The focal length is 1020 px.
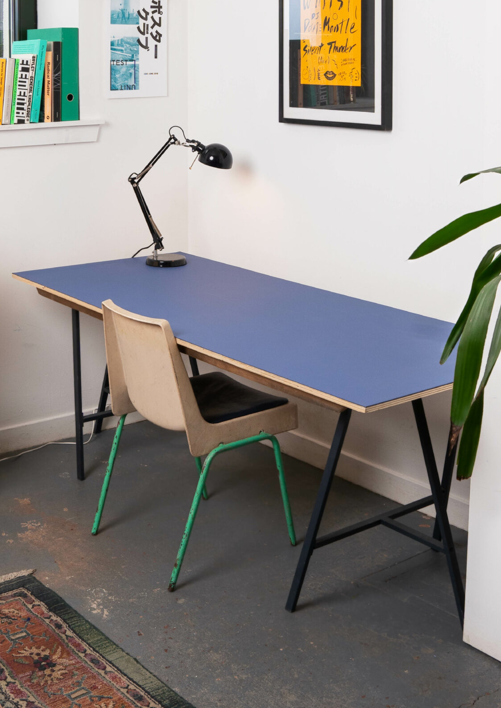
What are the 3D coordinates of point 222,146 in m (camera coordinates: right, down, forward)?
(-0.11, -0.79, 3.84)

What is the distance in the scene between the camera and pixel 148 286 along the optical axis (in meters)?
3.53

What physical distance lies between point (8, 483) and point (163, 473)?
559mm

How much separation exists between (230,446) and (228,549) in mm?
428

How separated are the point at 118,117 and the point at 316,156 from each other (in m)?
0.91

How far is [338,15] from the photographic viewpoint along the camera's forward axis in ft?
11.0

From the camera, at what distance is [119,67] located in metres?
3.96

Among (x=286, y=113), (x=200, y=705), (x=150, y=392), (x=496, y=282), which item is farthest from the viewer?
(x=286, y=113)

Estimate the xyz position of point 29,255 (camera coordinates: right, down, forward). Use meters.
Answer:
(-0.85, -0.38, 3.89)

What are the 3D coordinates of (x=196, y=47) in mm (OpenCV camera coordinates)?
(-221, -1254, 4096)

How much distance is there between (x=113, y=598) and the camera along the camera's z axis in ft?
9.56

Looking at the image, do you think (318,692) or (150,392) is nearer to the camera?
(318,692)

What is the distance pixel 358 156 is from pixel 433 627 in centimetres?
154

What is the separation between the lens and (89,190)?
13.1 feet

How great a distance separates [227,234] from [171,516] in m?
1.24

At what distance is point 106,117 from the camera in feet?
13.1

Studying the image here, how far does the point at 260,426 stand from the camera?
9.91 feet

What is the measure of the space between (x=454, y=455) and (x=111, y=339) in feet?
3.56

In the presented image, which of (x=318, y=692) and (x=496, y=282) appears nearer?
(x=496, y=282)

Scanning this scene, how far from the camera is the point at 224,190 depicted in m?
4.08

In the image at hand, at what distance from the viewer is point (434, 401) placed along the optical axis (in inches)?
131

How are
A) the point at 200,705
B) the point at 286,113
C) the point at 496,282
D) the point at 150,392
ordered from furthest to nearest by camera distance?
the point at 286,113 → the point at 150,392 → the point at 200,705 → the point at 496,282

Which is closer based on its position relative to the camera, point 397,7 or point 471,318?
point 471,318
